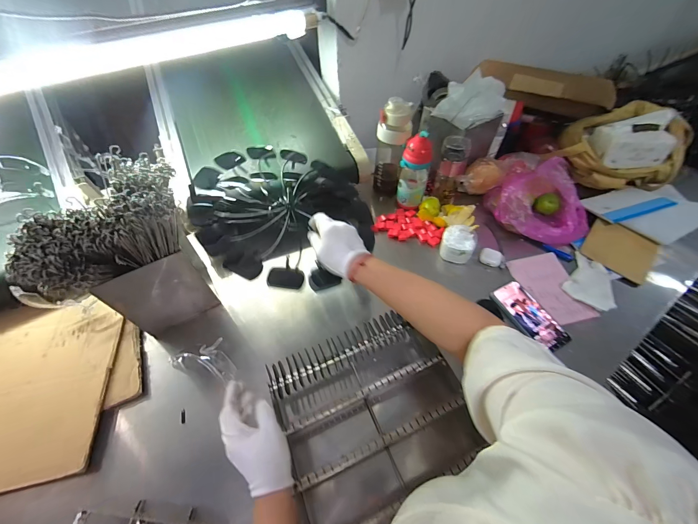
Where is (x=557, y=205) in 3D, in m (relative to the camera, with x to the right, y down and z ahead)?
(0.562, -0.152, 0.799)

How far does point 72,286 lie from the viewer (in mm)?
413

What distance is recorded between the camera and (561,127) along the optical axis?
90.8 cm

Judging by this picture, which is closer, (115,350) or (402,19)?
(115,350)

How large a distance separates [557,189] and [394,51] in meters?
0.618

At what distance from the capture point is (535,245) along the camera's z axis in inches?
29.56

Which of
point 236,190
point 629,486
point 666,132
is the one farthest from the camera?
point 666,132

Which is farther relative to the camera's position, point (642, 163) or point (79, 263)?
point (642, 163)

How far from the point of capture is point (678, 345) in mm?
1003

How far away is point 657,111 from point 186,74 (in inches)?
51.21

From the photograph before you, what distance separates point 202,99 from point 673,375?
1.683 metres

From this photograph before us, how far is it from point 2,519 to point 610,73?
6.838 ft

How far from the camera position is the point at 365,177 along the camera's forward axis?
800 millimetres

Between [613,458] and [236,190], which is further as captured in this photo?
[236,190]

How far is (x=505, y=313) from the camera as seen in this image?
24.52 inches

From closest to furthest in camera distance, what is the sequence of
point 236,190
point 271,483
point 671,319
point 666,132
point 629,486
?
point 629,486 → point 271,483 → point 236,190 → point 666,132 → point 671,319

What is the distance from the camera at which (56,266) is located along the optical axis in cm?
38.8

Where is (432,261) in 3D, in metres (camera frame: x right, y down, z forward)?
(0.217, -0.002, 0.772)

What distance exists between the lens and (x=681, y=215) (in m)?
0.819

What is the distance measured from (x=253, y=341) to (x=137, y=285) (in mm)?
276

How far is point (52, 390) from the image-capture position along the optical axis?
1.813ft

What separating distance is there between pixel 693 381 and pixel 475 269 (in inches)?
34.10

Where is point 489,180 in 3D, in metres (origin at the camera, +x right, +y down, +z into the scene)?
(0.389, -0.224, 0.818)
